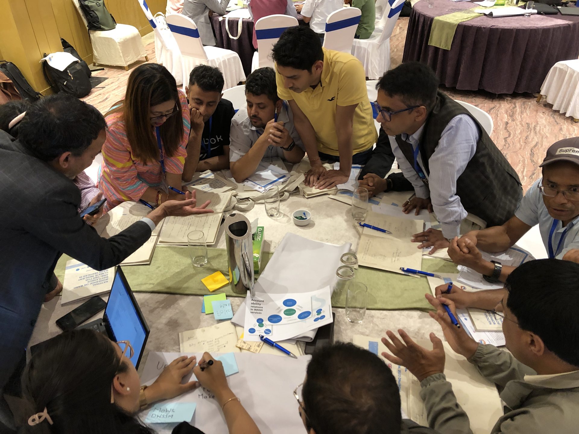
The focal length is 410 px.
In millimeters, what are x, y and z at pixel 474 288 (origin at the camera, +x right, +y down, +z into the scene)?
(687, 264, 1521)

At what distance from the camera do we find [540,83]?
473 centimetres

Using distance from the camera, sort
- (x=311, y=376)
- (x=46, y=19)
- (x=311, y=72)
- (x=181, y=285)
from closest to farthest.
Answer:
(x=311, y=376)
(x=181, y=285)
(x=311, y=72)
(x=46, y=19)

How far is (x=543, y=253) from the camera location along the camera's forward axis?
2086 millimetres

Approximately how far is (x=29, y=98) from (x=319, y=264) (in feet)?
15.0

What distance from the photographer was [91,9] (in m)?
5.64

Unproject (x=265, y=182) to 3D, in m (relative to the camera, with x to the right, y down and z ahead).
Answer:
(-0.13, -0.18, 2.17)

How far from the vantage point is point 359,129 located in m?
2.46

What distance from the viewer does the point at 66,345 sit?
2.98 ft

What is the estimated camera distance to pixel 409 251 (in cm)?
170

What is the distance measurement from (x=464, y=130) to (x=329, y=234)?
0.70 meters

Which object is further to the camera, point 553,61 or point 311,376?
point 553,61

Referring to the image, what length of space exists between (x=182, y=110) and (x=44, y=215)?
1.00 m

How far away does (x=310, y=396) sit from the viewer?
830 millimetres

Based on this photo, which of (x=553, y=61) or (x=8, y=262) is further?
(x=553, y=61)

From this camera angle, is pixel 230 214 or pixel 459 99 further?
pixel 459 99

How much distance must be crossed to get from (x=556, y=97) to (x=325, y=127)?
3530 millimetres

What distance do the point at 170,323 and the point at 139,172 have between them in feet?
3.01

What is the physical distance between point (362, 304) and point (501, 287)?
54 centimetres

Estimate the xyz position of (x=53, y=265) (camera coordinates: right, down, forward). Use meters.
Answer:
(-0.81, 0.17, 1.41)

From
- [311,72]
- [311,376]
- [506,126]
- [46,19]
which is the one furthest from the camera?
[46,19]

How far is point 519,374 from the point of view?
1.19m

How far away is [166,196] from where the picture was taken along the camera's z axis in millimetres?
2043
